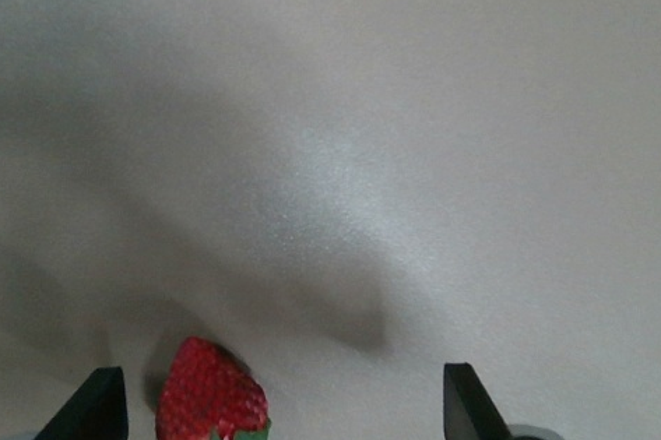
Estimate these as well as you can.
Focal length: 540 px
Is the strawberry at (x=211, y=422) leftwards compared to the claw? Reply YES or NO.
YES.

